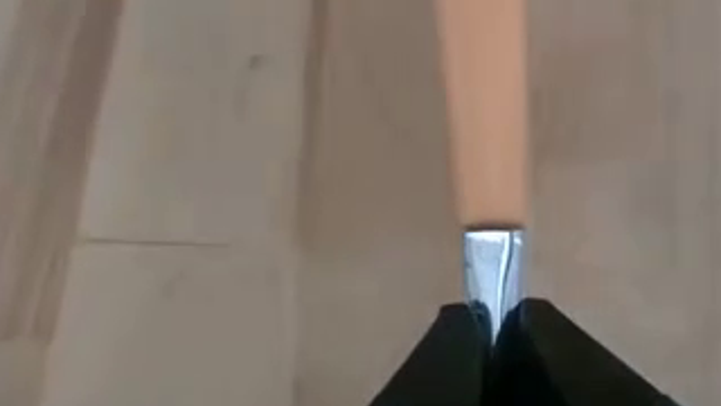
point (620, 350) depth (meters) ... 0.130
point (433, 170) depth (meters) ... 0.146
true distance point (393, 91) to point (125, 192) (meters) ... 0.058
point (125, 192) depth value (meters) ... 0.148
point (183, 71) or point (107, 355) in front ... point (107, 355)
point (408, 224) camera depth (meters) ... 0.142
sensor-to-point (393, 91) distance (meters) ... 0.153
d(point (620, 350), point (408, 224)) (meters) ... 0.046
